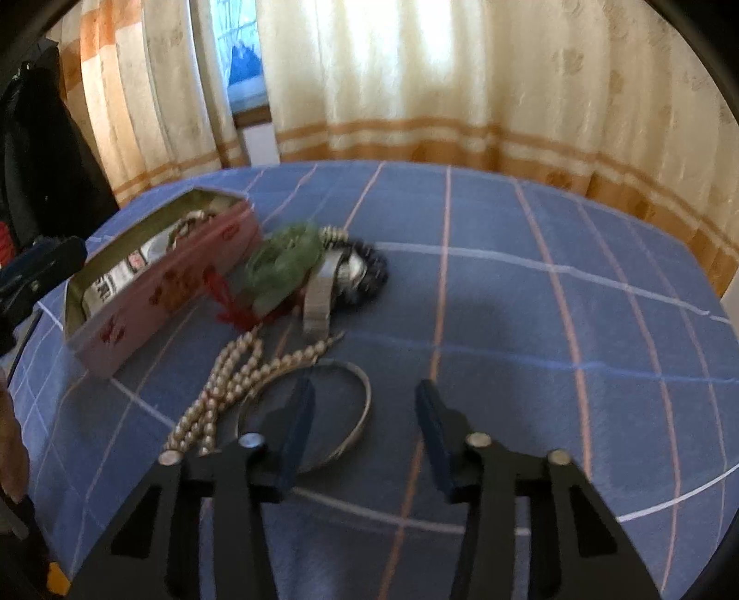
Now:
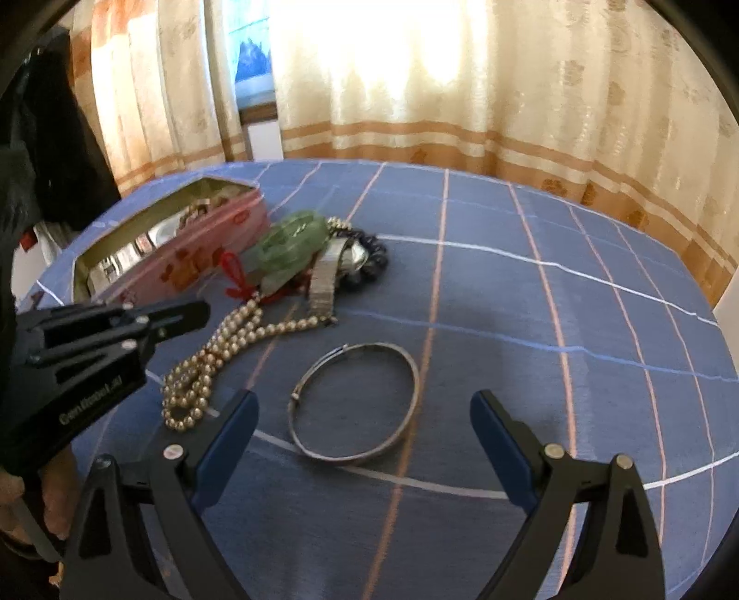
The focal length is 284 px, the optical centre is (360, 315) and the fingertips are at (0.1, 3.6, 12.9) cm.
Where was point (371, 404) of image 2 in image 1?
[373, 440]
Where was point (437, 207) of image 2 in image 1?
[440, 209]
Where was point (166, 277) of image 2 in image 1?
[156, 300]
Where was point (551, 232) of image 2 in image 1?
[562, 233]
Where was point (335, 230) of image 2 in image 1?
[330, 241]
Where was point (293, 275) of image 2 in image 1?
[286, 295]
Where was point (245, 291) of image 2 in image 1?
[236, 316]
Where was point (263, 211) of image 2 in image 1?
[255, 223]
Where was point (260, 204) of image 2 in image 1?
[250, 216]
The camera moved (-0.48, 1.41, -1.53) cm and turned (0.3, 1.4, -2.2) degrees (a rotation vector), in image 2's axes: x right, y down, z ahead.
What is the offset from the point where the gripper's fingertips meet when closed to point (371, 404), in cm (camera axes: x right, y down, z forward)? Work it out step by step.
Same point in image 1: (373, 440)
Lens distortion: too large to triangulate
Estimated depth ≈ 13.6 cm
Right of the camera = (x − centre x) × depth ÷ focal length = (371 − 360) × 13.6 ÷ 284 = 0.5 cm
Down from the camera = (y − centre y) × depth ÷ focal length = (404 − 315) × 13.6 ÷ 284 = 4.3 cm
Offset = (right, down, depth) − fingertips = (0.5, 4.3, 13.6) − (0.1, 3.6, 12.9) = (0.4, 0.7, 0.7) cm
Would closing now pinch that exact spot? yes
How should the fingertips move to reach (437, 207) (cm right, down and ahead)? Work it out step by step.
Same point in image 1: (440, 209)
Lens distortion: small
With the camera's turn undone = (440, 209) rotated by (-0.3, -1.4, 2.2) degrees = (436, 214)
Disparity in y = 214 − 207 = 7 px, too small to triangulate
Estimated depth ≈ 27.4 cm
Right of the camera ≈ 8.1 cm
Down from the camera ≈ -11.3 cm
Offset = (right, down, depth) − fingertips = (8.1, -11.3, 27.4) − (0.1, 3.6, 12.9) = (8.0, -14.9, 14.5) cm
Would closing now pinch that exact spot? no
